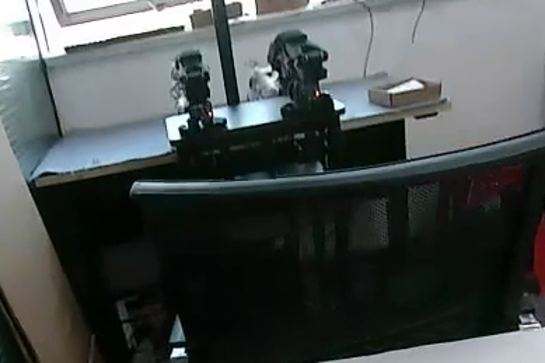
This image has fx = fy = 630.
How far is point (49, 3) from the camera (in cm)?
213.5
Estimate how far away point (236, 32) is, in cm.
206.9
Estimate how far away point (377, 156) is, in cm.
188.1
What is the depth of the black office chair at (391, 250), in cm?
74.9
